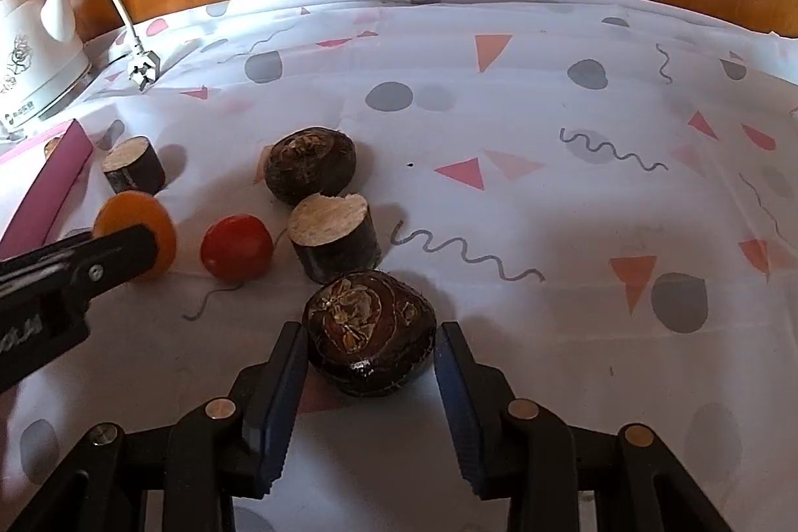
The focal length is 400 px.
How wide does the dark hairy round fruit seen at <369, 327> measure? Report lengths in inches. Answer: About 1.6in
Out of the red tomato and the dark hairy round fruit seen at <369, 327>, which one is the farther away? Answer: The red tomato
